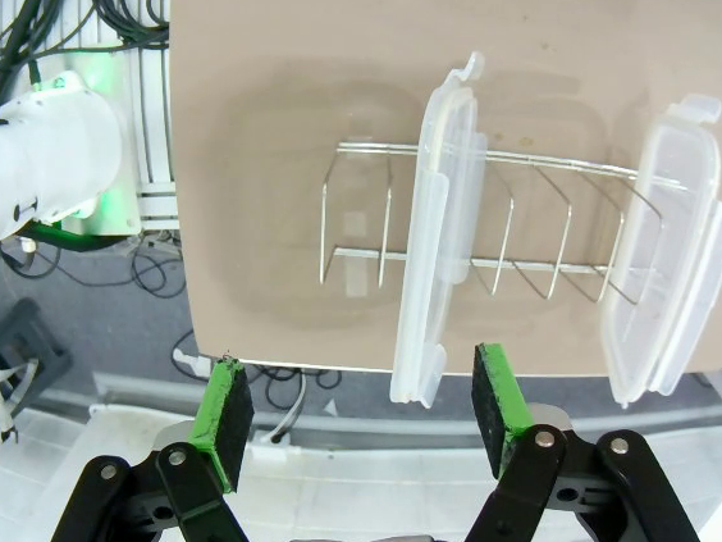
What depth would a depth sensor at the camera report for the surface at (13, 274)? Approximately 1.50 metres.
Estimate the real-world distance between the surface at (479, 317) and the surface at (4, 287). I'd say 1.95 metres.
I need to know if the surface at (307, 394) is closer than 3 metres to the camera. Yes.
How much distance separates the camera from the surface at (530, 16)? Looks like 0.30 metres.
